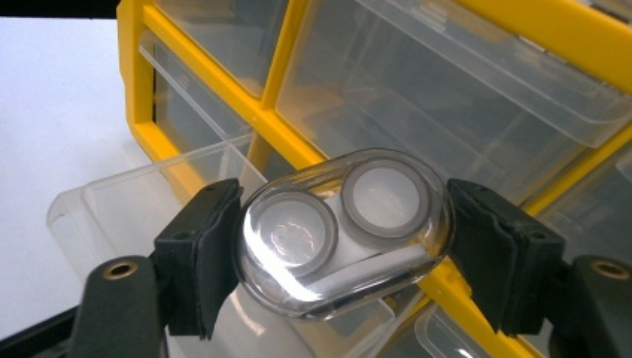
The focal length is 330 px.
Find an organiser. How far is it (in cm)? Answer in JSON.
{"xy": [413, 79], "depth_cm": 11.8}
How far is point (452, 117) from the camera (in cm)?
11.3
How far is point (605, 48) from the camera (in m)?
0.080
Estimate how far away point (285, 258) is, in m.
0.071
